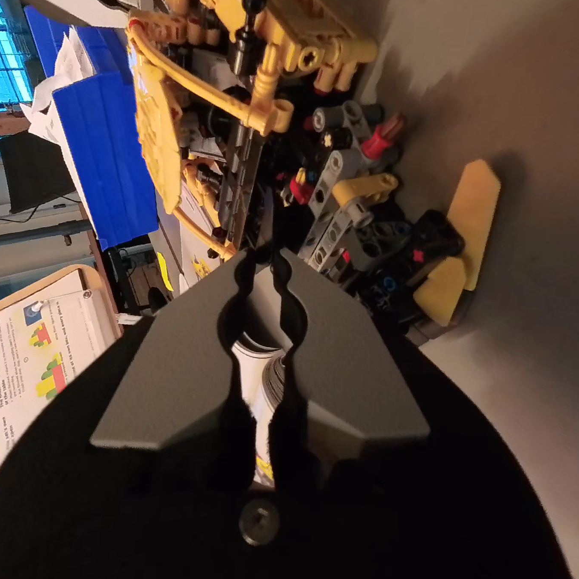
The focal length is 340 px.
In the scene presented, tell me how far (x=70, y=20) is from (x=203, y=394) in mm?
296

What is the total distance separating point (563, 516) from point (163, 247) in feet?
2.049

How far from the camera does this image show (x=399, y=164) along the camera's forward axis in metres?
0.126

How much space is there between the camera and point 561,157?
0.284ft

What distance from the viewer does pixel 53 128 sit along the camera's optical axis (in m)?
0.482

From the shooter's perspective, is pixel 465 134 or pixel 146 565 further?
pixel 465 134

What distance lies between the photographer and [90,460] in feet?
0.195

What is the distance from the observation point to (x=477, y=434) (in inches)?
2.72

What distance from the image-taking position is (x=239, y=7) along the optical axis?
0.370ft

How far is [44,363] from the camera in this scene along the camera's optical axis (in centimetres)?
43.7

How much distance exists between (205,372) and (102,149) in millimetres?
478

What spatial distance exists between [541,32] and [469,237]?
51 mm

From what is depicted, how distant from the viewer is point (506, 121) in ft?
0.307

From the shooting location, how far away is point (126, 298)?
199.1cm

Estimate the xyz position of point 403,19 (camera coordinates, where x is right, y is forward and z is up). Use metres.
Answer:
(0.035, 0.108, 0.085)

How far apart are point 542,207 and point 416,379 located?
0.057 metres

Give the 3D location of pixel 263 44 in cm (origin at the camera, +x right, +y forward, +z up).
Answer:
(-0.9, 11.1, 8.1)

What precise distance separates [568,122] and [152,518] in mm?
115

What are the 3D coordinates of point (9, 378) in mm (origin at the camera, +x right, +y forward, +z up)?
(-373, 434, -116)

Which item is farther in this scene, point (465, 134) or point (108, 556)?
point (465, 134)
